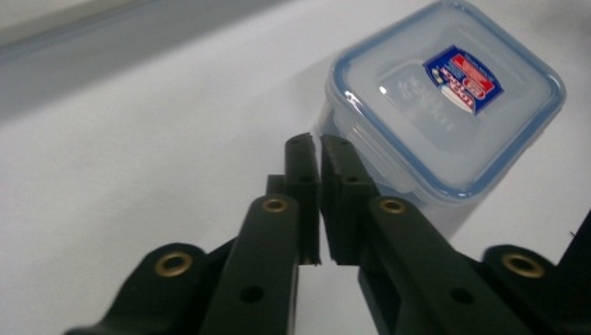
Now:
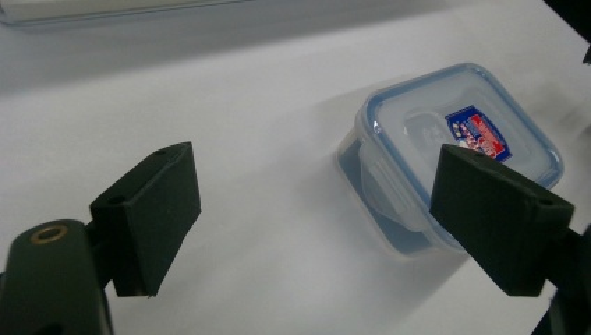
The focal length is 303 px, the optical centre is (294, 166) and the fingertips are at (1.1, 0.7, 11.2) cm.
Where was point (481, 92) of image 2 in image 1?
[463, 28]
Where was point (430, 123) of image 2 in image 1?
[407, 75]
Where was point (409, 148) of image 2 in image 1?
[386, 107]
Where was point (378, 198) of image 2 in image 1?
[365, 164]
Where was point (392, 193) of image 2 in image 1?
[375, 157]
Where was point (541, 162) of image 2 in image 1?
[539, 91]
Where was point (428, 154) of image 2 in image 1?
[408, 109]
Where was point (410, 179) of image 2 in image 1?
[391, 140]
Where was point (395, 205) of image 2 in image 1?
[379, 170]
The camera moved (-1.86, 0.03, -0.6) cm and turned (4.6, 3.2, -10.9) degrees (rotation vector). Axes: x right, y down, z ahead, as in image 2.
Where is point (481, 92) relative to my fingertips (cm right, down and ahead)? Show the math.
In image 1: (463, 28)
Lens distortion: small
Corrected for the turn = (463, 28) rotated by (-4.6, -3.2, 10.9) degrees = (456, 90)
Disparity in x = 456 - 481 = -25 px
Pixels from centre = 456 - 294 = 162 px
Depth = (focal length * move right - pixels from centre * move ahead) / disparity = (303 * (-1.86) - 162 * (-0.6)) / (-25) = (-563.58 - (-97.2)) / (-25) = -466.38 / (-25) = 18.7 cm
Right of the camera: about 11.7 cm
Down from the camera: about -4.6 cm
From the fingertips = (right, down, depth) - fingertips = (11.7, -4.6, 18.7) - (1.1, 0.7, 11.2) = (10.6, -5.3, 7.5) cm
Between the fingers? no
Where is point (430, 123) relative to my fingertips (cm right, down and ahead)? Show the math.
In image 1: (407, 75)
Lens distortion: small
Corrected for the turn = (407, 75) rotated by (-4.6, -3.2, 10.9) degrees = (399, 123)
Disparity in x = 399 - 430 = -31 px
Pixels from centre = 399 - 294 = 105 px
Depth = (focal length * move right - pixels from centre * move ahead) / disparity = (303 * (-1.86) - 105 * (-0.6)) / (-31) = (-563.58 - (-63)) / (-31) = -500.58 / (-31) = 16.1 cm
Right of the camera = (x - centre x) * depth / focal length = (430 - 294) * 16.1 / 303 = 7.2 cm
Down from the camera = (y - centre y) * depth / focal length = (123 - 166) * 16.1 / 303 = -2.3 cm
From the fingertips = (right, down, depth) - fingertips = (7.2, -2.3, 16.1) - (1.1, 0.7, 11.2) = (6.1, -3.0, 4.9) cm
Between the fingers? no
